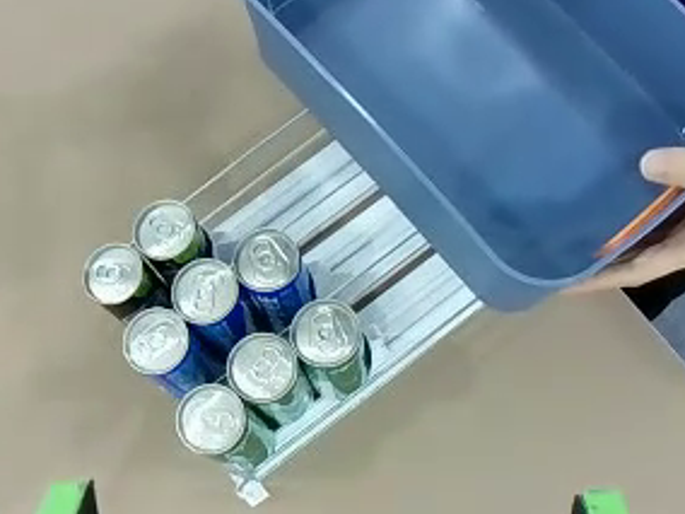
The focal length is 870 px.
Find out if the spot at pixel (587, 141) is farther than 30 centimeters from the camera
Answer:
yes
